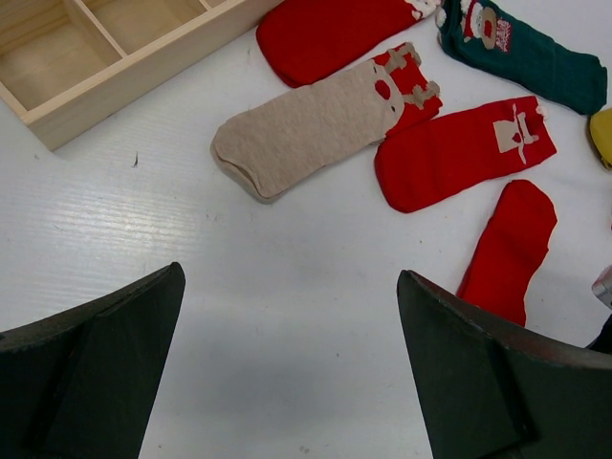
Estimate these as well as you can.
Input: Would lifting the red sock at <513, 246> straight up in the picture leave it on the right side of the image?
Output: yes
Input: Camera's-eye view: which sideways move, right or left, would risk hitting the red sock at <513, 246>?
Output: right
